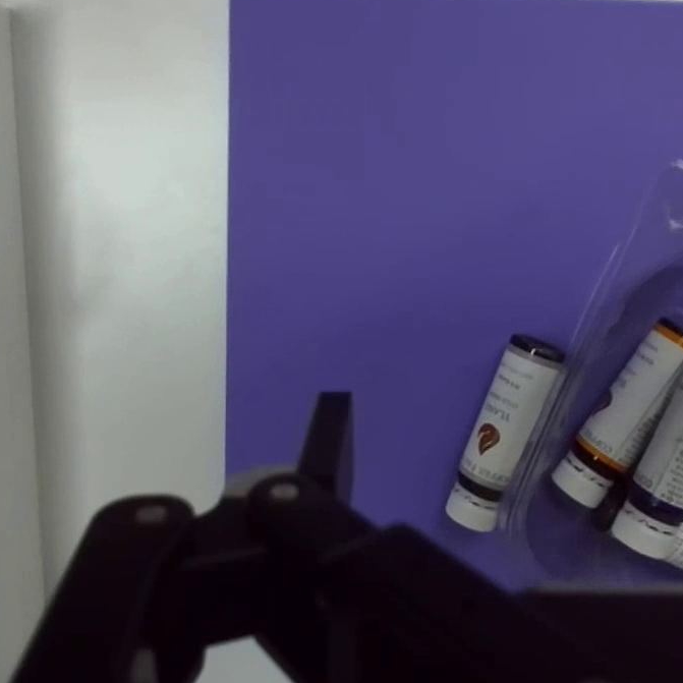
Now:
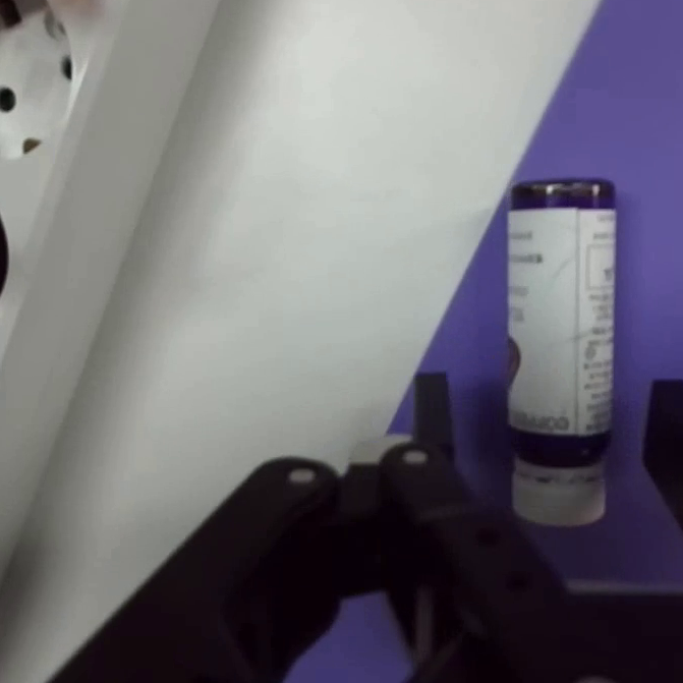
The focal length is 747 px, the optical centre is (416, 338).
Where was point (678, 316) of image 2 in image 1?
[354, 202]
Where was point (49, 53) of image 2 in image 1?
out of view
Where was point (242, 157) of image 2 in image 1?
[70, 217]
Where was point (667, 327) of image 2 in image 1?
[352, 211]
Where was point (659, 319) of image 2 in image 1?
[345, 209]
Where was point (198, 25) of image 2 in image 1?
[9, 152]
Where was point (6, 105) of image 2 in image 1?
out of view
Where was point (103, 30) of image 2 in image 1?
out of view
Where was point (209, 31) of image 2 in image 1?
[18, 152]
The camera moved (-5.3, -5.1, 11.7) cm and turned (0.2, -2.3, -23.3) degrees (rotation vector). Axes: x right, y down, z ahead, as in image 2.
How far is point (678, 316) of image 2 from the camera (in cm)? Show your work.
Match in image 1: (354, 202)
Lens distortion: small
Without the rotation = (354, 202) rotated by (-0.2, 2.3, 23.3) degrees = (441, 197)
Shift in x = 441 − 678 = -237 px
Pixels from centre = 441 − 416 = 25 px
Depth = (focal length × move right − pixels from centre × move ahead) ÷ shift = (747 × (-5.3) − 25 × 11.7) ÷ (-237) = (-3959.1 − 292.5) ÷ (-237) = -4251.6 ÷ (-237) = 17.9 cm
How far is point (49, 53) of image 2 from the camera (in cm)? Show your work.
Match in image 1: out of view, so can't triangulate
Estimated depth ≈ 17.3 cm
